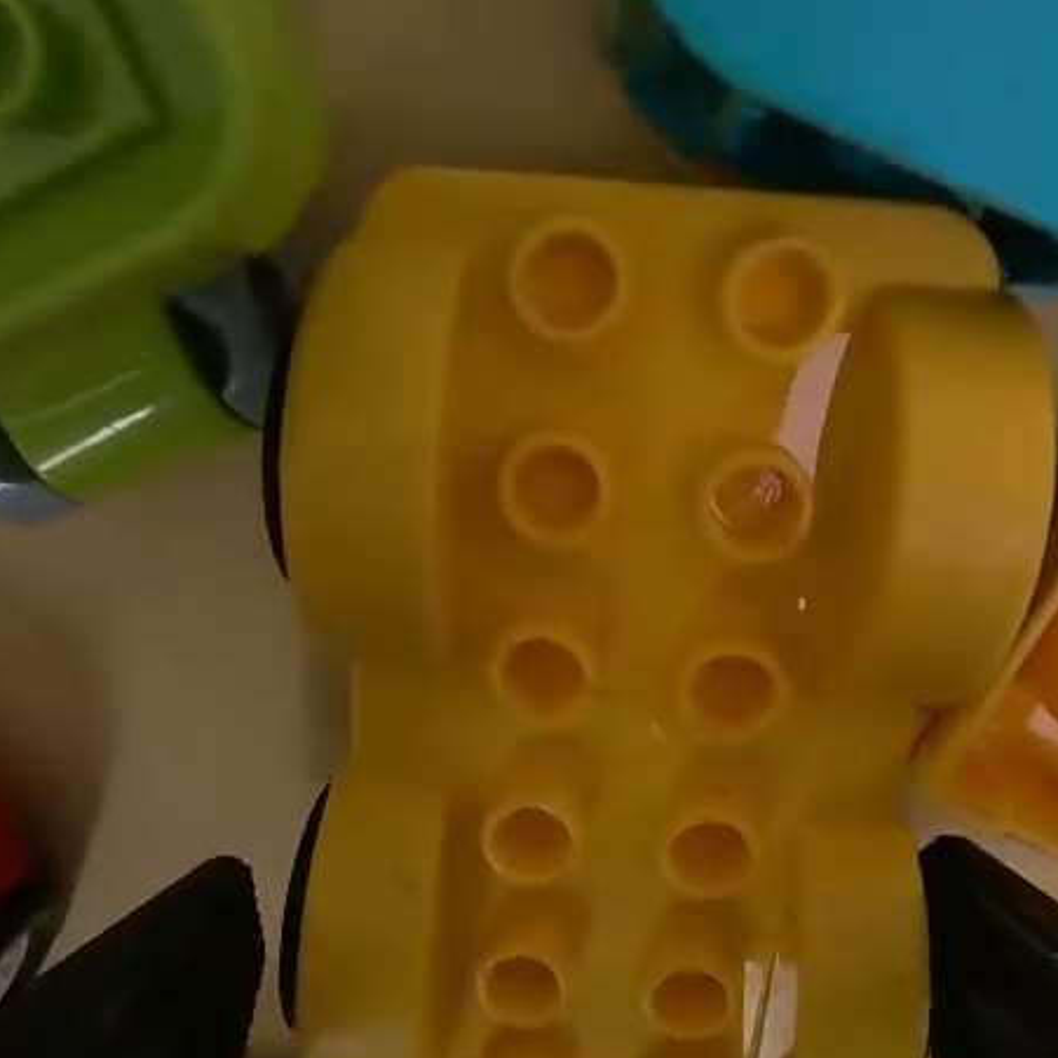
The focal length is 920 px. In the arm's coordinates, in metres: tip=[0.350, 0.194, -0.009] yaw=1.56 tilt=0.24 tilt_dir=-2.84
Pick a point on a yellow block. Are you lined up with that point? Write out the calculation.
Yellow block: pixel (618, 862)
Going straight down, the gripper lands at: (578, 899)
Error right in the picture ≈ 0.004 m
Error up in the picture ≈ 0.011 m
Picture right, in the arm's axes = (cos(yaw), sin(yaw)) = (cos(1.56), sin(1.56)) = (0.011, 1.000)
Picture up, in the arm's axes = (-sin(yaw), cos(yaw)) = (-1.000, 0.011)
Move = error right × picture right + error up × picture up = 0.004 × (0.011, 1.000) + 0.011 × (-1.000, 0.011) = (-0.011, 0.004) m
Target = tip + move = (0.350, 0.194) + (-0.011, 0.004) = (0.339, 0.198) m
Distance to move = √((-0.011)² + 0.004²) = 0.012 m
Lined up (within 0.02 m)? 0.012 < 0.02, so yes
